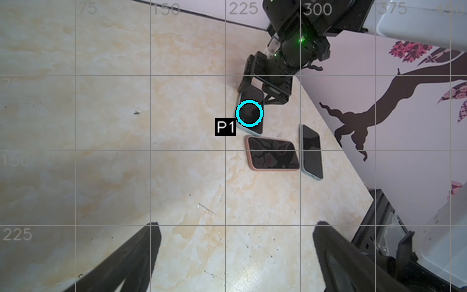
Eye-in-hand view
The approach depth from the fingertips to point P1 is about 32.1 centimeters.
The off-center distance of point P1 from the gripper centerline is 3.8 centimeters right.
